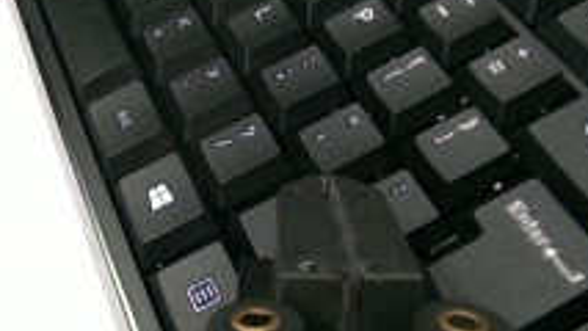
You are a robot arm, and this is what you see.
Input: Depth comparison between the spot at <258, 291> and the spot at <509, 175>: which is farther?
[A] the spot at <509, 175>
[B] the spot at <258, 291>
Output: A
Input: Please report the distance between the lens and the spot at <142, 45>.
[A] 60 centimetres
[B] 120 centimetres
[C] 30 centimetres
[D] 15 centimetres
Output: D
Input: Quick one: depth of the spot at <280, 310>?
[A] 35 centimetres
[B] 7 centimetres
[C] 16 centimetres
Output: B
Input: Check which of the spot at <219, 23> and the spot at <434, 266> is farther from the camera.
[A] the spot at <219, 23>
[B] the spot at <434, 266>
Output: A
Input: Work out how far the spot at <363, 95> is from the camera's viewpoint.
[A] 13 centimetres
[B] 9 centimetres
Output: A
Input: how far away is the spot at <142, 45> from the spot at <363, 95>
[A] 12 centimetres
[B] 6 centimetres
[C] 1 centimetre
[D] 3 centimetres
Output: B
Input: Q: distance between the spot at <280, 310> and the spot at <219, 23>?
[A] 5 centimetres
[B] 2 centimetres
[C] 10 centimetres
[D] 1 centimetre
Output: C
